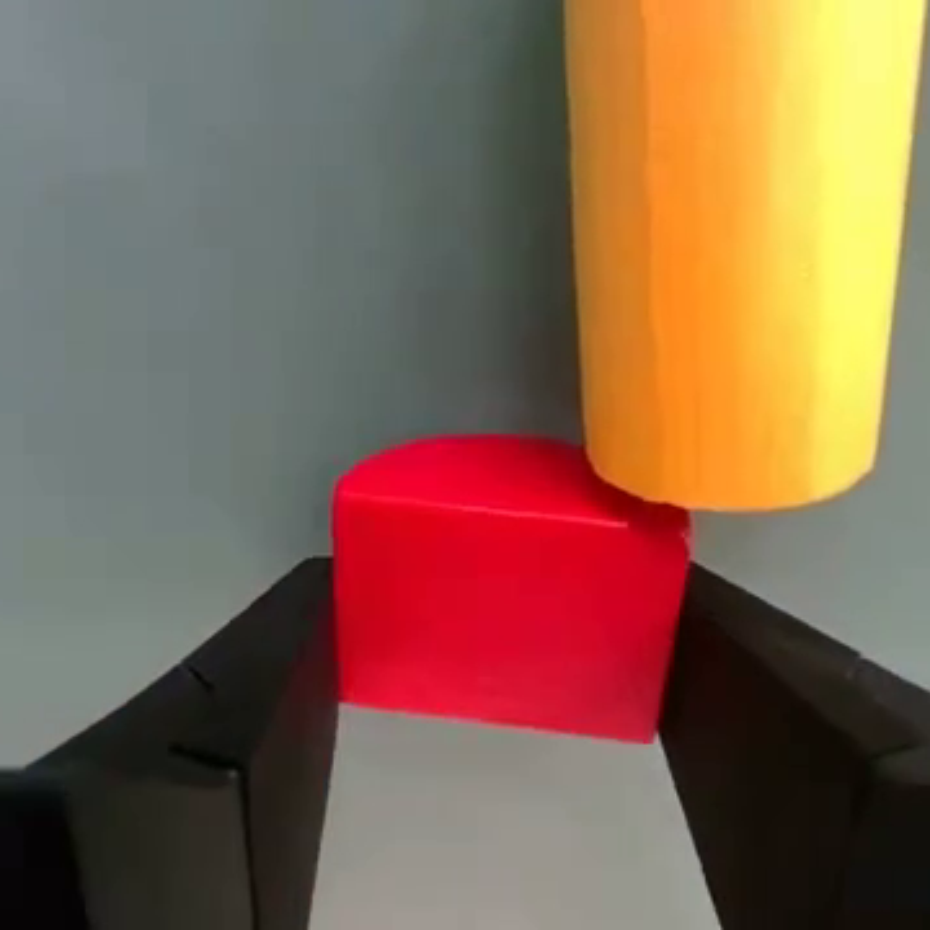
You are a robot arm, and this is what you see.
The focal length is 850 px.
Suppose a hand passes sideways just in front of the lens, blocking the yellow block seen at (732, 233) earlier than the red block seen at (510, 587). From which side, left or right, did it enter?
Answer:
right
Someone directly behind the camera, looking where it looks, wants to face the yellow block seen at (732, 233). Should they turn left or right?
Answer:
right
